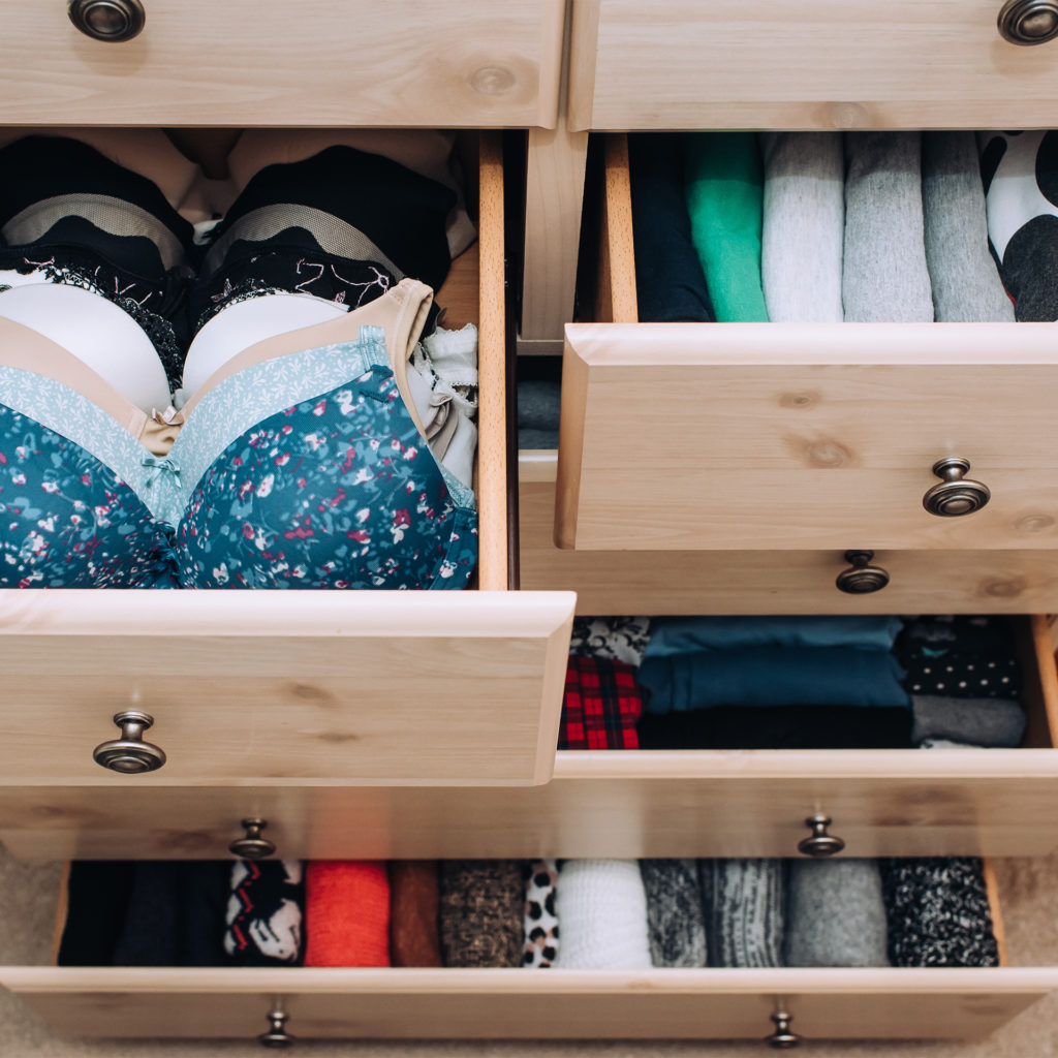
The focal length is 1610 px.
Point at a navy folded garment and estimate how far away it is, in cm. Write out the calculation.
Position in the image: (778, 729)
Edges: (635, 729), (909, 727)
Apparent span = √((909 - 635)² + (729 - 727)²) = 274 px
Actual span ≈ 19.6 cm
Distance = focal length · actual span / apparent span = 1610 · 19.6 / 274 = 115.2 cm
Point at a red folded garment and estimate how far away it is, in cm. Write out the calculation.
Position in the image: (346, 913)
Edges: (346, 861), (347, 965)
Apparent span = √((347 - 346)² + (965 - 861)²) = 104 px
Actual span ≈ 7.6 cm
Distance = focal length · actual span / apparent span = 1610 · 7.6 / 104 = 117.7 cm
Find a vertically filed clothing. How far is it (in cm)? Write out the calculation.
Position in the image: (960, 232)
Edges: (942, 133), (972, 321)
Apparent span = √((972 - 942)² + (321 - 133)²) = 190 px
Actual span ≈ 11.7 cm
Distance = focal length · actual span / apparent span = 1610 · 11.7 / 190 = 99.1 cm
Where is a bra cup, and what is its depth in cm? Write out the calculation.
Position in the image: (328, 501)
Edges: (180, 521), (446, 489)
Apparent span = √((446 - 180)² + (521 - 489)²) = 268 px
Actual span ≈ 16.0 cm
Distance = focal length · actual span / apparent span = 1610 · 16.0 / 268 = 96.1 cm
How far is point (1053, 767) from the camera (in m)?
1.037
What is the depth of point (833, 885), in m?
1.173
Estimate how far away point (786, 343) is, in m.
0.833
